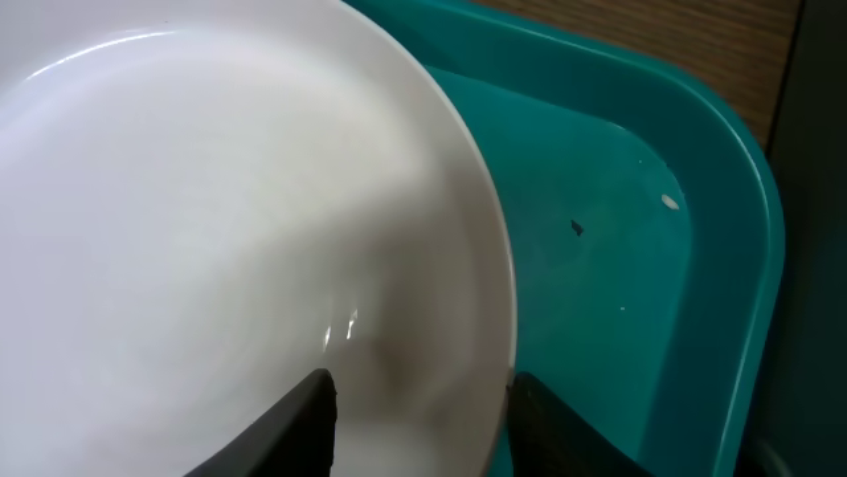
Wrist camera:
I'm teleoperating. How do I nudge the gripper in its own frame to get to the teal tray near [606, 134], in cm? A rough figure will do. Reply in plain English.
You'd move 6 cm to the right, 5 cm up and 6 cm forward.

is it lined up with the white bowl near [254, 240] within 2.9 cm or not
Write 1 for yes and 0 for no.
0

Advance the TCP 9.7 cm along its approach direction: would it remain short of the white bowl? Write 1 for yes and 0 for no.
0

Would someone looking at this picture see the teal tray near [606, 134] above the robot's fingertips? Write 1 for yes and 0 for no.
1.

